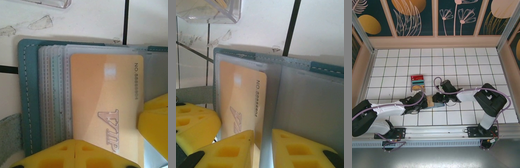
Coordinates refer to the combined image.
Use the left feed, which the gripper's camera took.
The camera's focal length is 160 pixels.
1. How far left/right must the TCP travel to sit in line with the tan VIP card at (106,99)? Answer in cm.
That's 2.0 cm to the right.
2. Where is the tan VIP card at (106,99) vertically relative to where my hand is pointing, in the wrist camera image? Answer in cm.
The tan VIP card at (106,99) is 2.0 cm up.
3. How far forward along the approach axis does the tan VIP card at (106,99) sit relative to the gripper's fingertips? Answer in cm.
1.9 cm from the fingertips.
